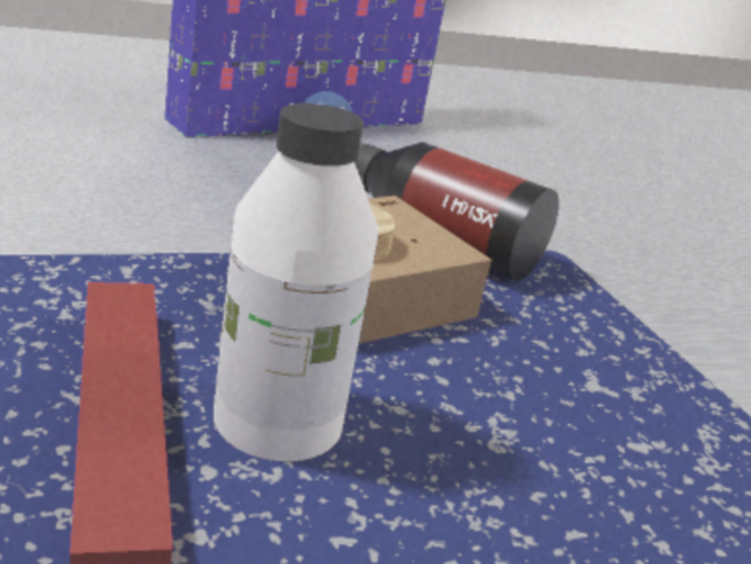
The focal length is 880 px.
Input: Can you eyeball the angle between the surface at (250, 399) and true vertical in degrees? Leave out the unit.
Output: 0
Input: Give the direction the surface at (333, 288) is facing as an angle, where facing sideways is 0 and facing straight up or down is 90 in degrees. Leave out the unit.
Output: 1
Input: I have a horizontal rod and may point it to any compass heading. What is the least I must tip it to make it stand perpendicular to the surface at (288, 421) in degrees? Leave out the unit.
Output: 1
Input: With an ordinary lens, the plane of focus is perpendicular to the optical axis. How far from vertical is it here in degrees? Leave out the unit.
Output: 27
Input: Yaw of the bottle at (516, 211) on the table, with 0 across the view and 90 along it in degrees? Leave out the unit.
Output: 36
